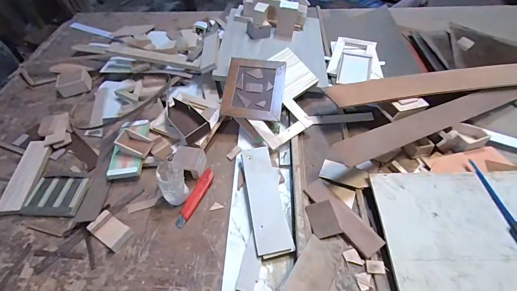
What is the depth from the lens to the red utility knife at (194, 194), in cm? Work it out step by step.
Opposite edges: (211, 170), (176, 226)
Real span across the view ≈ 15.5 cm
Span in the image = √((211 − 176)² + (226 − 170)²) = 66 px
Focal length ≈ 270 px
Depth = focal length × real span ÷ span in the image = 270 × 15.5 ÷ 66 = 63.4 cm
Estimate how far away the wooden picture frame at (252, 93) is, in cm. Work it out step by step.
Opposite edges: (257, 59), (249, 119)
Real span across the view ≈ 16.9 cm
Span in the image = √((257 − 249)² + (119 − 59)²) = 61 px
Depth = focal length × real span ÷ span in the image = 270 × 16.9 ÷ 61 = 74.8 cm
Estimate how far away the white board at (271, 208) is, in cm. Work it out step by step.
Opposite edges: (255, 148), (276, 254)
Real span across the view ≈ 24.6 cm
Span in the image = √((276 − 255)² + (254 − 148)²) = 108 px
Depth = focal length × real span ÷ span in the image = 270 × 24.6 ÷ 108 = 61.5 cm
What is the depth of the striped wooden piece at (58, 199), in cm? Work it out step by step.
Opposite edges: (20, 213), (88, 178)
Real span across the view ≈ 18.1 cm
Span in the image = √((88 − 20)² + (213 − 178)²) = 76 px
Depth = focal length × real span ÷ span in the image = 270 × 18.1 ÷ 76 = 64.3 cm
